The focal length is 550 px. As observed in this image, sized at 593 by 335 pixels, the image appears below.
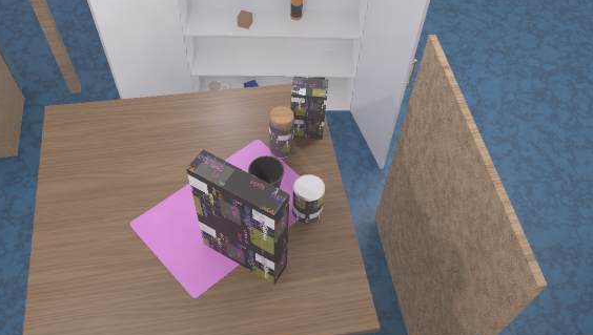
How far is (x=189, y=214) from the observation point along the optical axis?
53.13 inches

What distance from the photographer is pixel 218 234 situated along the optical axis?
3.974ft

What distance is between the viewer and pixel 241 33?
7.814ft

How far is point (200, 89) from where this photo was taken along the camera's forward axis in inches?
110.61

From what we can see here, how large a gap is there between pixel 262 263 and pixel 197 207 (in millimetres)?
186

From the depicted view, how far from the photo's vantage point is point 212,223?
1.18 metres

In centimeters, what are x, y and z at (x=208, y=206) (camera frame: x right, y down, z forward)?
(-17.9, 8.0, 112.8)

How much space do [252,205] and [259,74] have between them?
1629 mm

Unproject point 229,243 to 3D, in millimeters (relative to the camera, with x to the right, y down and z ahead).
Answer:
(-147, 167, 1211)

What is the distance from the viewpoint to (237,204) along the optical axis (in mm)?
1050

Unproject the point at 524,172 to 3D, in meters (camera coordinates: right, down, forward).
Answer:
(1.080, 0.025, 2.578)

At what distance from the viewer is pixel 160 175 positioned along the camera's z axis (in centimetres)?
141.8

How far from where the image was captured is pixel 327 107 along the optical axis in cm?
276.9

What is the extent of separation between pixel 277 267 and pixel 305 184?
0.21 meters

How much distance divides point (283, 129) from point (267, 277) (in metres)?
0.36

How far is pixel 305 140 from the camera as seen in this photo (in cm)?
150.3
